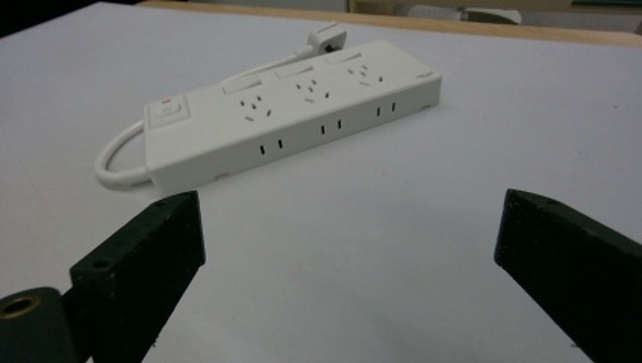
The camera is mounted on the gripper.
Input: Report the longest visible dimension of the power strip. In mm, please.
Output: Around 210mm long.
Input: Which sits in front relative to the camera, the power strip or the plug at (326,40)?
Output: That would be the power strip.
